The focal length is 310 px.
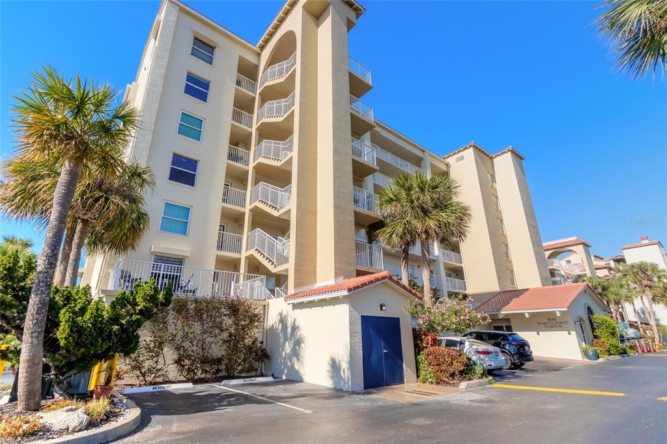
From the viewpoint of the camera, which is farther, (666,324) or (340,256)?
(666,324)

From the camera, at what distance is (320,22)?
21.0 meters

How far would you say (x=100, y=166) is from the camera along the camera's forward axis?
8.48 meters

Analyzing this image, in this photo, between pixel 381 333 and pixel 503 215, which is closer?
pixel 381 333

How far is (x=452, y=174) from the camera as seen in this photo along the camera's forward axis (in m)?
33.6

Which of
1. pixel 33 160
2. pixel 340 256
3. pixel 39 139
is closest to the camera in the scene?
pixel 39 139

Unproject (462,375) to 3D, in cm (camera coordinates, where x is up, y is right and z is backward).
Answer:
(-584, 489, -1180)

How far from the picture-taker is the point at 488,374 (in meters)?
14.1

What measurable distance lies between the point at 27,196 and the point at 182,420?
857cm

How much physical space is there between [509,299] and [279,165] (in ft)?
67.1

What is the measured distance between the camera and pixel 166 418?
23.3 feet

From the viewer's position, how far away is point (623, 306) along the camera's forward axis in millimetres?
40688

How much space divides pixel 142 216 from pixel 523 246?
110 ft

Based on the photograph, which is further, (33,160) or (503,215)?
(503,215)

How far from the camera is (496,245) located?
29.6m

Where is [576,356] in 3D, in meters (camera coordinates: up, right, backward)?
(-8.90, 16.10, -20.53)

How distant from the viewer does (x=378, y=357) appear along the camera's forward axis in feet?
37.1

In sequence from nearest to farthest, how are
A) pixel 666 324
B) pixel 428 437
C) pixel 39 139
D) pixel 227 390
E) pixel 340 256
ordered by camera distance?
1. pixel 428 437
2. pixel 39 139
3. pixel 227 390
4. pixel 340 256
5. pixel 666 324

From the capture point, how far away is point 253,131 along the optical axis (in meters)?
21.0

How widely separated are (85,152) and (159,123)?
11.1 m

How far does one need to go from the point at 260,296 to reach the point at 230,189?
7.37 m

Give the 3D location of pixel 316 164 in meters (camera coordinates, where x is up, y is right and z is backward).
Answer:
(3.30, -0.99, -17.75)

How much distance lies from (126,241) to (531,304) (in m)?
25.3
